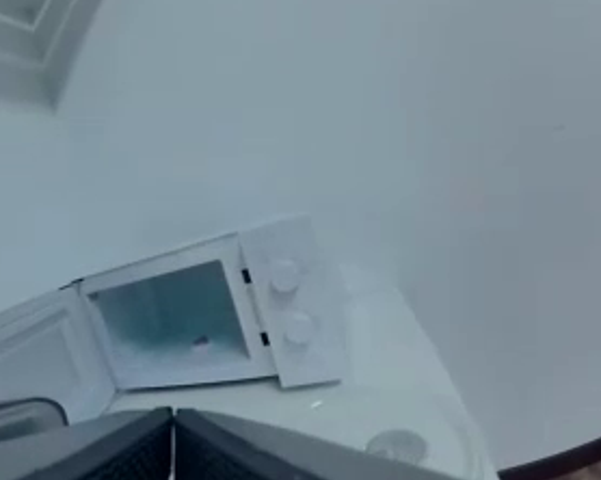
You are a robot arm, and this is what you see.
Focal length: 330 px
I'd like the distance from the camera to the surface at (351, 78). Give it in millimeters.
745 mm
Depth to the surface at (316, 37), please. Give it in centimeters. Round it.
74 cm
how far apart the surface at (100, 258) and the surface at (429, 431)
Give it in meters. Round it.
0.93 m
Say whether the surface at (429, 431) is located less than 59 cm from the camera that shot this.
yes
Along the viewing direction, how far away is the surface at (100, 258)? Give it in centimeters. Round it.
87 cm
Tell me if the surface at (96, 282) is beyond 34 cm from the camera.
yes
